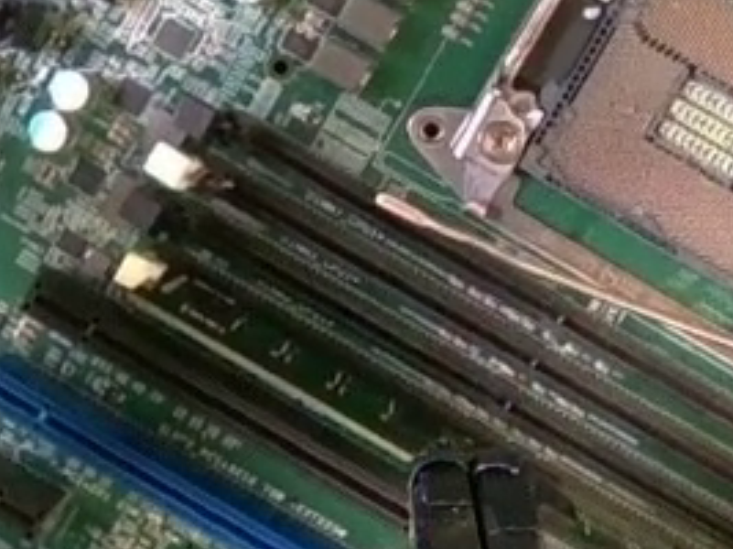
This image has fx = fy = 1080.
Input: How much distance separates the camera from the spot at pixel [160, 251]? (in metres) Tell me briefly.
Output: It's about 0.213 m away.
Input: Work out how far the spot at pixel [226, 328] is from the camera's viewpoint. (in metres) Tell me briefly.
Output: Roughly 0.201 m.
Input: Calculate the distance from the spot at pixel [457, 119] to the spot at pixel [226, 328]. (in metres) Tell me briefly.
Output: I get 0.060 m.
